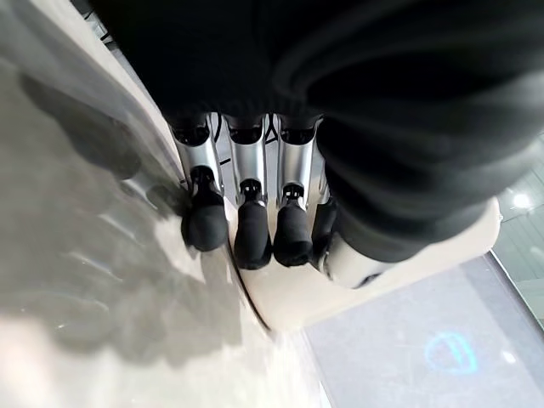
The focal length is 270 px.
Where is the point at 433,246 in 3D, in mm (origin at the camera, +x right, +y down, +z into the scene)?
(105, 16, 174)

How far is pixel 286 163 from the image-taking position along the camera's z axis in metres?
0.130

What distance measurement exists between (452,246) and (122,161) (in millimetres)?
193

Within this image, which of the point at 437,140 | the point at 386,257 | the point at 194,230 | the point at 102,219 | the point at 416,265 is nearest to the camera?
the point at 437,140

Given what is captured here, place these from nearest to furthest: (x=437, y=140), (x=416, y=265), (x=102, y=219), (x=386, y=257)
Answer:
(x=437, y=140) < (x=102, y=219) < (x=386, y=257) < (x=416, y=265)

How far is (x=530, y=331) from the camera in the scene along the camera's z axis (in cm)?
40.2

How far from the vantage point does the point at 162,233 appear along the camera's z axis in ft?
0.322

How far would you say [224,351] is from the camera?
0.105 meters

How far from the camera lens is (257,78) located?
67mm

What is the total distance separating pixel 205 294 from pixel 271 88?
0.082 metres

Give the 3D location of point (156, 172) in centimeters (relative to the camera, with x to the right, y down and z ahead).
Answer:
(-5.2, -2.1, 11.5)

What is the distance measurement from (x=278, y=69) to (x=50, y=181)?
56 millimetres

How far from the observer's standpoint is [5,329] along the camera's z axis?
0.038 meters

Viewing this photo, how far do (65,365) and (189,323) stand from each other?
4.6 centimetres

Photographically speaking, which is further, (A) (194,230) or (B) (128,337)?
(A) (194,230)

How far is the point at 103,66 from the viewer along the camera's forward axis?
0.113 meters

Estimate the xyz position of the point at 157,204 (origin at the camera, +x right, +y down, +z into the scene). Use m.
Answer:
(-0.047, -0.007, 0.103)

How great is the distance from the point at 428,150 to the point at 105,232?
7.7 centimetres

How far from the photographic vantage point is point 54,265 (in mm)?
50

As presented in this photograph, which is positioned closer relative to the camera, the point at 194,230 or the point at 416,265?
the point at 194,230

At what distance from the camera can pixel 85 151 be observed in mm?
74

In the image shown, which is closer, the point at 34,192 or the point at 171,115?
the point at 34,192

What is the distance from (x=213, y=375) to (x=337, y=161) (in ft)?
0.263
